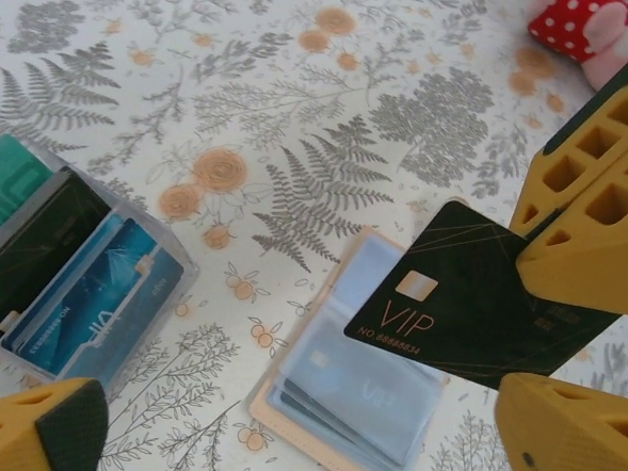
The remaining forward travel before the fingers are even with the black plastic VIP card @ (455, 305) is 1.7 inches.
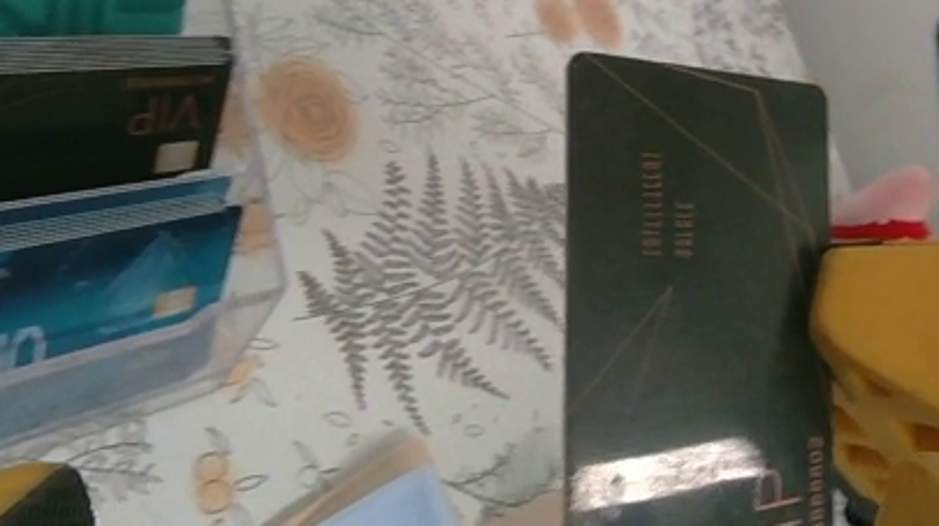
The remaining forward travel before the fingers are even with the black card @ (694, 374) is 1.4 inches.
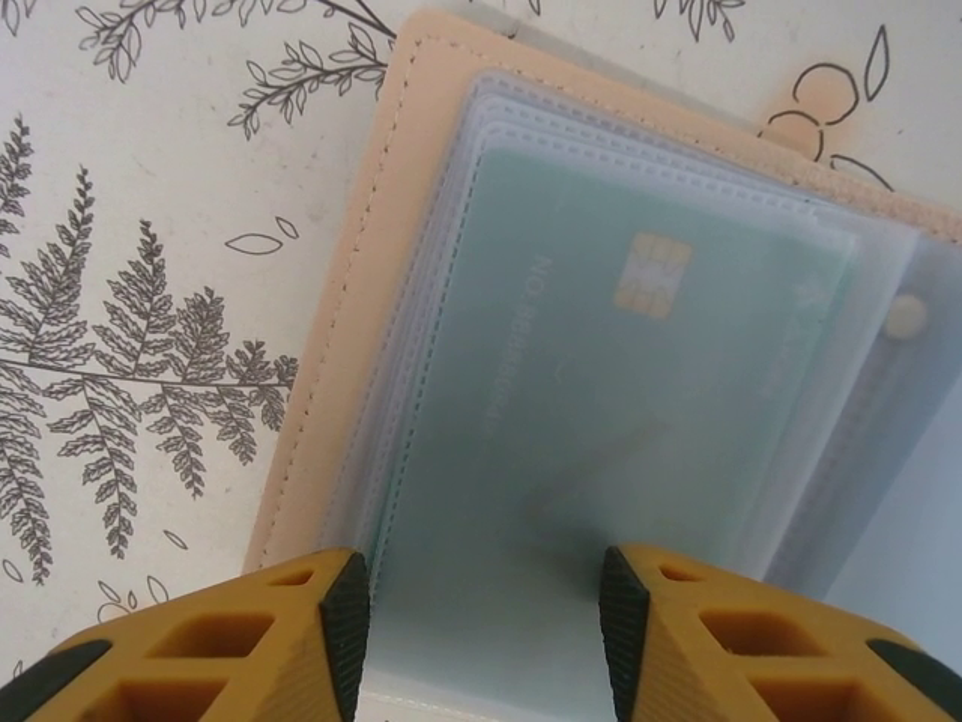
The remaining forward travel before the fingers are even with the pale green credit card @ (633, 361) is 0.4 inches.
